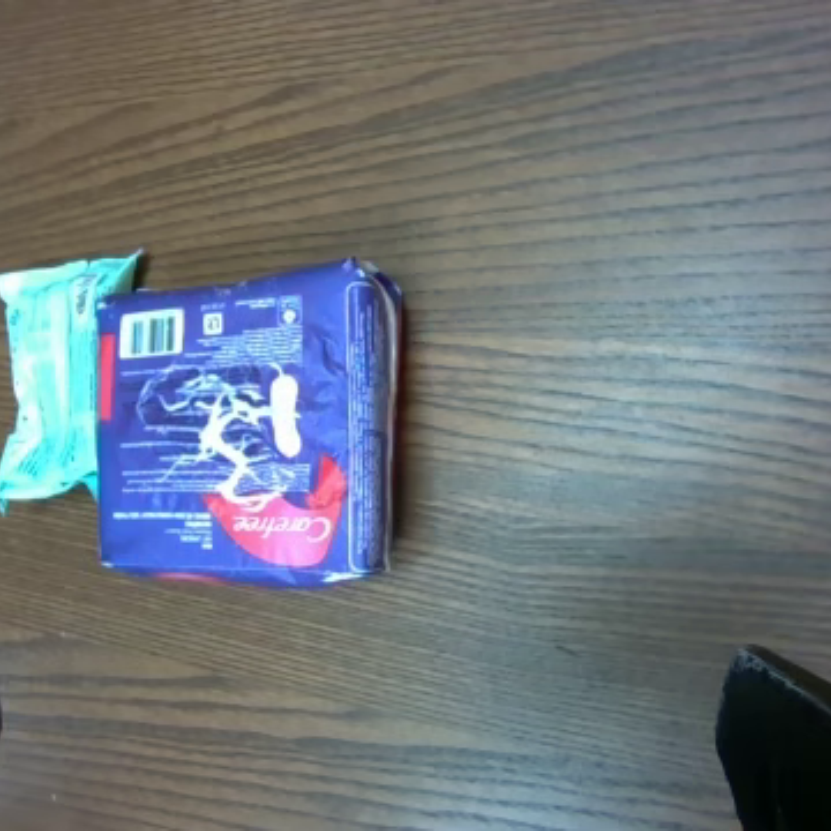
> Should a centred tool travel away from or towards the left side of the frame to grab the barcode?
towards
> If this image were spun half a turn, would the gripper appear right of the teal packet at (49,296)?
no
